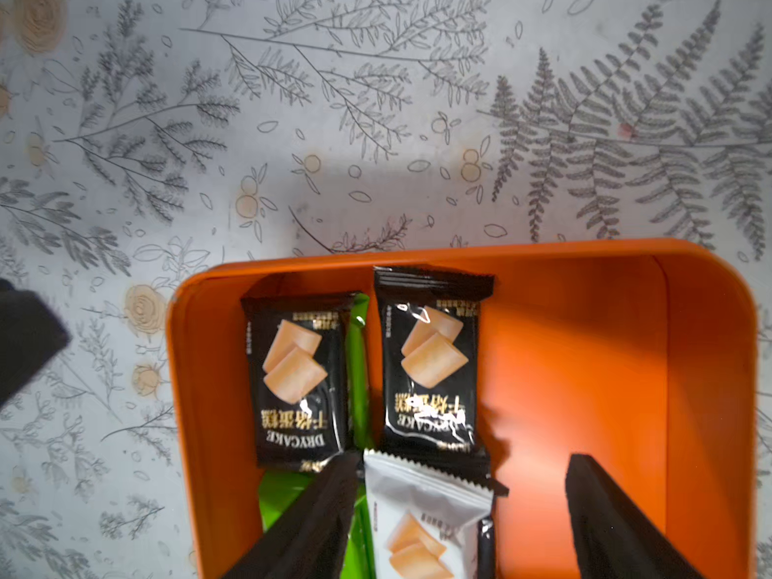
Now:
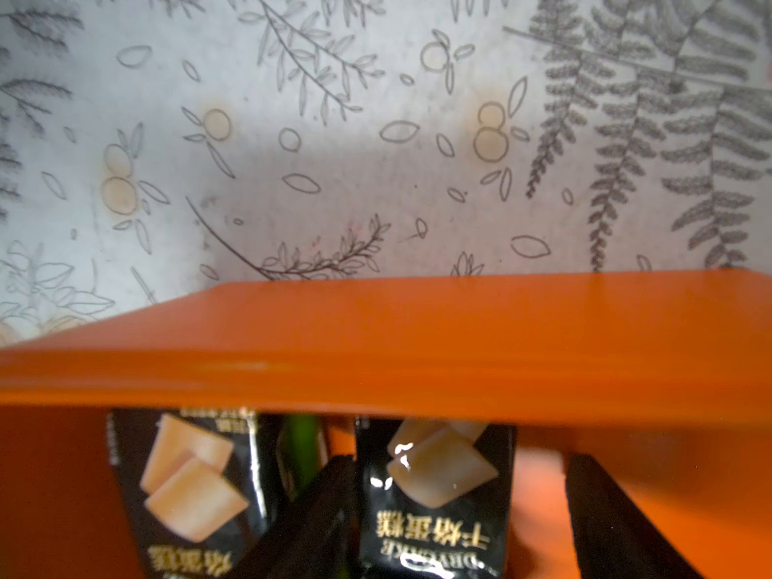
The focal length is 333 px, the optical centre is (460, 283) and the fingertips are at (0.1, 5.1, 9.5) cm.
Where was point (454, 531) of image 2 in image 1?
[443, 403]
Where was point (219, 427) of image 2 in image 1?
[314, 326]
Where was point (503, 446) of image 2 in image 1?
[471, 340]
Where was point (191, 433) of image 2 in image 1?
[297, 331]
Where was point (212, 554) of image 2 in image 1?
[301, 412]
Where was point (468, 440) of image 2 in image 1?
[449, 340]
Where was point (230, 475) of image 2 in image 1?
[317, 357]
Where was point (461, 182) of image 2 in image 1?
[454, 194]
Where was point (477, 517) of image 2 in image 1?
[456, 392]
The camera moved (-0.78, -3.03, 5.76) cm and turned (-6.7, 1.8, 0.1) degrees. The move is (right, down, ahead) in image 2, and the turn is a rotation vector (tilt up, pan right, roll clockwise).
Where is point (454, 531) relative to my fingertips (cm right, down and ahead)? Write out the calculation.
In image 1: (443, 403)
Lens distortion: small
Without the rotation = (443, 403) rotated by (6.7, -1.8, -0.1) degrees = (433, 361)
Shift in y = 361 - 531 = -170 px
Pixels from centre = 361 - 283 = 78 px
Depth = (focal length * move down - pixels from centre * move ahead) / shift = (333 * (-3.03) - 78 * 5.76) / (-170) = (-1008.99 - 449.28) / (-170) = -1458.27 / (-170) = 8.6 cm
Right of the camera: about -0.2 cm
Down from the camera: about 6.0 cm
From the fingertips = (right, down, depth) - fingertips = (-0.2, 6.0, 8.6) - (0.1, 5.1, 9.5) = (-0.3, 0.9, -0.9) cm
Between the fingers? yes
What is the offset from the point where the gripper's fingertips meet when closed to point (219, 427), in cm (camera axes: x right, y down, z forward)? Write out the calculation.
In image 1: (314, 326)
Lens distortion: small
Without the rotation = (314, 326) rotated by (6.7, -1.8, -0.1) degrees = (303, 287)
Shift in y = 287 - 427 = -140 px
Pixels from centre = 287 - 283 = 4 px
Depth = (focal length * move down - pixels from centre * move ahead) / shift = (333 * (-3.03) - 4 * 5.76) / (-140) = (-1008.99 - 23.04) / (-140) = -1032.03 / (-140) = 7.4 cm
Right of the camera: about -5.4 cm
Down from the camera: about 3.0 cm
From the fingertips = (right, down, depth) - fingertips = (-5.4, 3.0, 7.4) - (0.1, 5.1, 9.5) = (-5.5, -2.1, -2.1) cm
Between the fingers? no
